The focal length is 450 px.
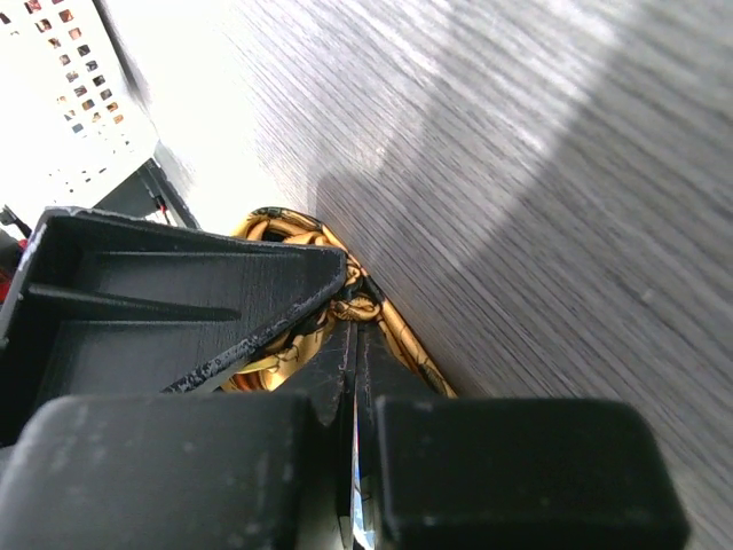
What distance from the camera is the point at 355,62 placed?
8.9 cm

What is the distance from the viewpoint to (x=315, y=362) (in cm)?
10.0

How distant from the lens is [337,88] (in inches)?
3.92

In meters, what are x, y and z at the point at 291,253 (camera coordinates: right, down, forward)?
(-0.023, -0.006, 0.137)

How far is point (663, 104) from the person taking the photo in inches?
1.86

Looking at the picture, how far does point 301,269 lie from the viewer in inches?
5.31

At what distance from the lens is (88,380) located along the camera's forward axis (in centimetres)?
11.0

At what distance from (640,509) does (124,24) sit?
307 millimetres

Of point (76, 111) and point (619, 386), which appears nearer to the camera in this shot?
point (619, 386)

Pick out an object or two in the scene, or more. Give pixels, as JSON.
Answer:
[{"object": "yellow tie", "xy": [340, 307]}]

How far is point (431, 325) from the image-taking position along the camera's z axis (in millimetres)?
121

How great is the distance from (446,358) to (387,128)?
0.210 ft

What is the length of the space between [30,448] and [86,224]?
0.336 feet

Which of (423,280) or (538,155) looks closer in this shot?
(538,155)

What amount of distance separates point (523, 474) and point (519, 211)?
1.97 inches

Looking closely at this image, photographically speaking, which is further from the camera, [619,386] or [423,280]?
[423,280]

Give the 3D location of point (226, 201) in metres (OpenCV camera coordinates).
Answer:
(-0.085, -0.044, 0.266)

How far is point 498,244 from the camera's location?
0.266 feet
